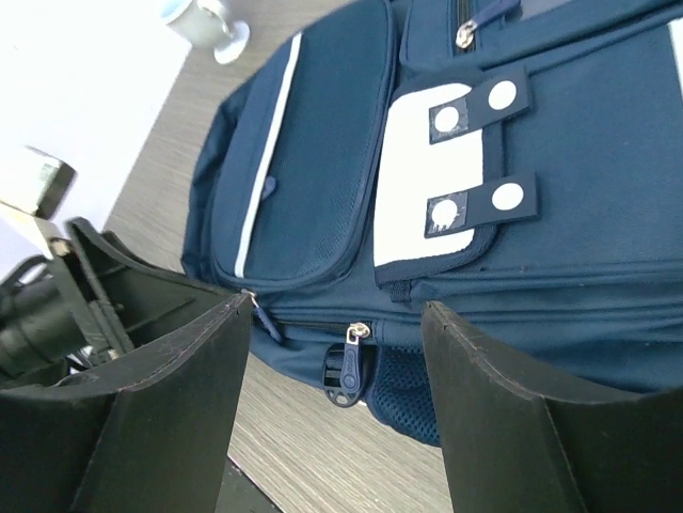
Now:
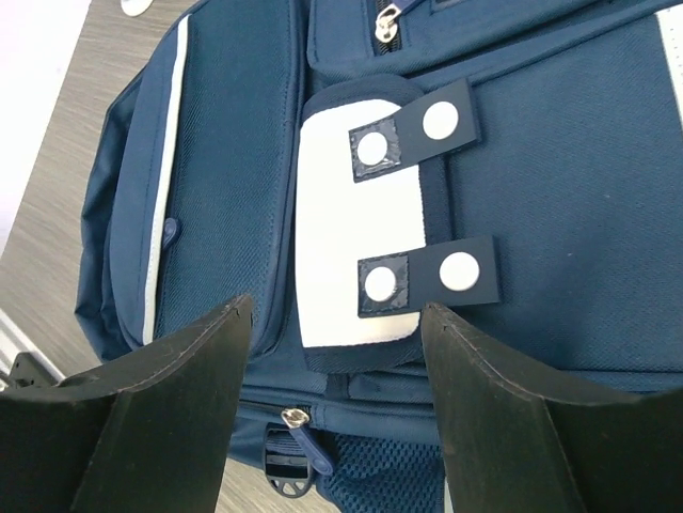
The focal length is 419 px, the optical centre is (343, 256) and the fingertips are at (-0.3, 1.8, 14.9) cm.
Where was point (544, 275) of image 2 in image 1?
[574, 199]
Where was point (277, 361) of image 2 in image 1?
[349, 284]
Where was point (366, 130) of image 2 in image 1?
[443, 107]
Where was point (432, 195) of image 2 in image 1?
[491, 149]
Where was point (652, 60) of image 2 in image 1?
[663, 54]
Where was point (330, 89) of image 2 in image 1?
[416, 78]
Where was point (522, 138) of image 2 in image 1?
[564, 109]
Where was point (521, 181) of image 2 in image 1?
[560, 137]
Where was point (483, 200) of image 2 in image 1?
[531, 151]
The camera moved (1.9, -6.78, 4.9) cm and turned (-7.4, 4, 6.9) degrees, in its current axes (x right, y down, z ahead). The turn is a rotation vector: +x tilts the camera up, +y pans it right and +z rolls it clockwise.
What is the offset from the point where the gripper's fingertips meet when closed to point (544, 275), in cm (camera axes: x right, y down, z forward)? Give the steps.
In image 1: (574, 199)
Lens distortion: small
With the camera's turn undone = (574, 199) rotated by (7.4, -4, -6.9) degrees = (532, 120)
Disparity in y = 120 − 275 = -155 px
Pixels from centre = 120 − 256 = -136 px
Depth = (focal length × move down − pixels from centre × move ahead) ÷ disparity = (419 × (-6.78) − (-136) × 4.9) ÷ (-155) = (-2840.82 − (-666.4)) ÷ (-155) = -2174.42 ÷ (-155) = 14.0 cm
Right of the camera = (x − centre x) × depth ÷ focal length = (544 − 343) × 14.0 ÷ 419 = 6.7 cm
Down from the camera = (y − centre y) × depth ÷ focal length = (275 − 256) × 14.0 ÷ 419 = 0.6 cm
Offset = (right, down, depth) − fingertips = (6.7, 0.6, 14.0) − (-0.3, 1.8, 14.9) = (7.0, -1.2, -0.9) cm
Between the fingers? no
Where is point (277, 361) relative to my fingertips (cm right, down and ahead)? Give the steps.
In image 1: (349, 284)
Lens distortion: small
With the camera's turn undone = (349, 284) rotated by (7.4, -4, -6.9) degrees = (320, 231)
Disparity in y = 231 − 361 = -130 px
Pixels from centre = 231 − 256 = -25 px
Depth = (focal length × move down − pixels from centre × move ahead) ÷ disparity = (419 × (-6.78) − (-25) × 4.9) ÷ (-130) = (-2840.82 − (-122.5)) ÷ (-130) = -2718.32 ÷ (-130) = 20.9 cm
Right of the camera = (x − centre x) × depth ÷ focal length = (277 − 343) × 20.9 ÷ 419 = -3.3 cm
Down from the camera = (y − centre y) × depth ÷ focal length = (361 − 256) × 20.9 ÷ 419 = 5.2 cm
Offset = (right, down, depth) − fingertips = (-3.3, 5.2, 20.9) − (-0.3, 1.8, 14.9) = (-3.0, 3.4, 6.0) cm
Between the fingers? no
